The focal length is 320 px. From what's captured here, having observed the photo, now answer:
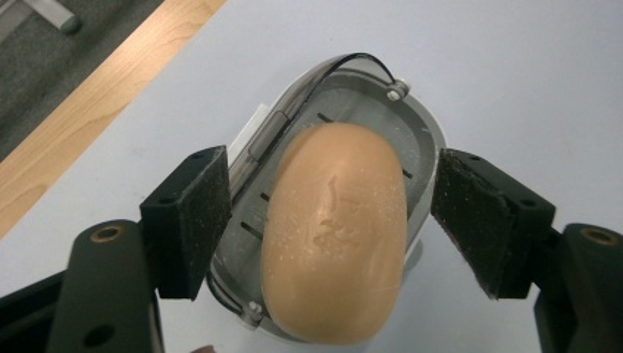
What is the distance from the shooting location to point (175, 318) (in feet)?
0.589

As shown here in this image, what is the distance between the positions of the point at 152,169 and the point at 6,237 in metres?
0.098

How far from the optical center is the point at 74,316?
0.052 meters

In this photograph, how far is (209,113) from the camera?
211 mm

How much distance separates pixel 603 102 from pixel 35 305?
0.906ft

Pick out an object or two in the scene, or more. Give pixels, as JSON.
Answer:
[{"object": "clear grey soap dish", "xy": [412, 118]}]

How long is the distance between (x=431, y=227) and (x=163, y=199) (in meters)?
0.151

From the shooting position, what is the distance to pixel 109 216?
19.7 cm

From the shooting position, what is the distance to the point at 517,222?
0.071m

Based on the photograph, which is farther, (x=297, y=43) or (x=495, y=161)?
(x=297, y=43)

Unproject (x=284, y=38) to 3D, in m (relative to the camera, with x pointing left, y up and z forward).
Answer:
(0.019, 0.096, 0.222)

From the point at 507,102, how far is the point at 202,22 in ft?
0.731

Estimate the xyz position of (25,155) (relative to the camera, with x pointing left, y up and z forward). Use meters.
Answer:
(0.215, 0.016, 0.238)

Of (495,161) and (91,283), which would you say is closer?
(91,283)

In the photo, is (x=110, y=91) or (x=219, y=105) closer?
(x=219, y=105)

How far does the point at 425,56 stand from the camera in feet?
0.686

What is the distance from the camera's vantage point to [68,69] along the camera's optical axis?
0.986m

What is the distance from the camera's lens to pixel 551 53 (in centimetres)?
20.3
